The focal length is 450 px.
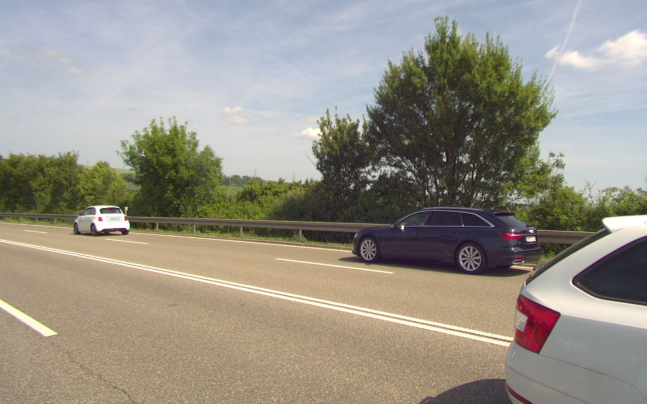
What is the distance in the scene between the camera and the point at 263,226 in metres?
19.6

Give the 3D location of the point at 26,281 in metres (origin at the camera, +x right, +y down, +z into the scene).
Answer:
(-5.95, 1.55, 9.62)

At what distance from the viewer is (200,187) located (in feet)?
94.2

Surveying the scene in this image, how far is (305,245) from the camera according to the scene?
56.2 ft

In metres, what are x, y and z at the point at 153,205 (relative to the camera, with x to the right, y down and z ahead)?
(-11.49, 0.24, 31.80)

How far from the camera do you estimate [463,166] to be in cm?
1626

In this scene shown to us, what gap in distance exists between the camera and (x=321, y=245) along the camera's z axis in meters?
17.0

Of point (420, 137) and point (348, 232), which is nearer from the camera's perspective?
point (348, 232)

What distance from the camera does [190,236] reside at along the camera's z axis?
23205 millimetres

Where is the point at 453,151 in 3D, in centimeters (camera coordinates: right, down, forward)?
(469, -177, 1598)

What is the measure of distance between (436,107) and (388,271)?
8.07m

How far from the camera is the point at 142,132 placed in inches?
1197

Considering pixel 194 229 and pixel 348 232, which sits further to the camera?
pixel 194 229

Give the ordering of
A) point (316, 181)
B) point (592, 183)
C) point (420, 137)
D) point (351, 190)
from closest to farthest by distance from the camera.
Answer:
1. point (592, 183)
2. point (420, 137)
3. point (351, 190)
4. point (316, 181)

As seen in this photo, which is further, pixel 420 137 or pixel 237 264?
pixel 420 137

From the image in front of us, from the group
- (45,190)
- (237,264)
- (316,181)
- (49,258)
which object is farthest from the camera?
(45,190)

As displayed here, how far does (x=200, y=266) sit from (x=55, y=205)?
39.8 metres

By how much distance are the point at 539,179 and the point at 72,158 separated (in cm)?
4312

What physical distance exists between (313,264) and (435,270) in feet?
10.5

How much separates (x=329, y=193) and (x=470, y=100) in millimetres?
7948

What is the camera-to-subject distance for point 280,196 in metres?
24.8

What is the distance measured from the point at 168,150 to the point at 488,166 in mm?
22133

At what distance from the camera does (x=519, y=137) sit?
51.4 ft
